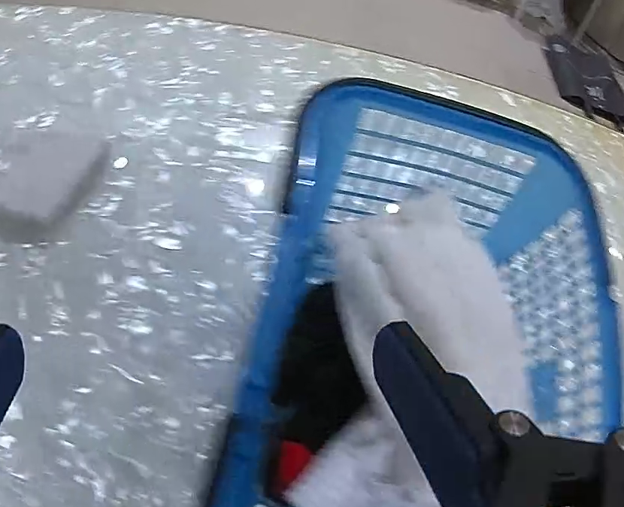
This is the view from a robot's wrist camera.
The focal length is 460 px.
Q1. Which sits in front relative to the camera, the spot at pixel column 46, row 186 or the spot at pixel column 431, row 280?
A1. The spot at pixel column 431, row 280.

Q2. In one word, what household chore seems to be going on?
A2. Laundry

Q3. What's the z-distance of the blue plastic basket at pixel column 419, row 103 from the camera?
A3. 253 mm.

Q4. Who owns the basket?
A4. Can't tell from the photo.

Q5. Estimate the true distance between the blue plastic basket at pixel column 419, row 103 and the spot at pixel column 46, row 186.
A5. 282 mm.

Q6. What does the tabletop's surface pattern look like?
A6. It is pale grey with shiny, irregular speckles all over.

